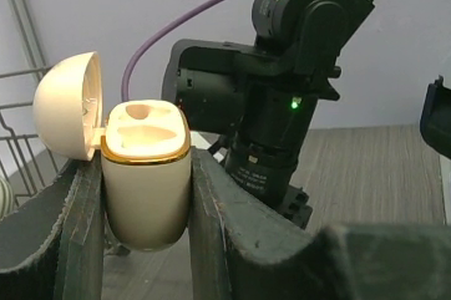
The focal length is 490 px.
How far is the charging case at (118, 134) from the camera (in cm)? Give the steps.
Physical size ~ 5.2 cm
Edges: (61, 61), (186, 223)
Size in the image = sqrt((186 - 61)**2 + (223 - 61)**2) = 205 px
Depth = focal length * physical size / size in the image = 490 * 5.2 / 205 = 12.4 cm
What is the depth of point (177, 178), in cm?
11.8
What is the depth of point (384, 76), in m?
0.74
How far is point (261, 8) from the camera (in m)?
0.38
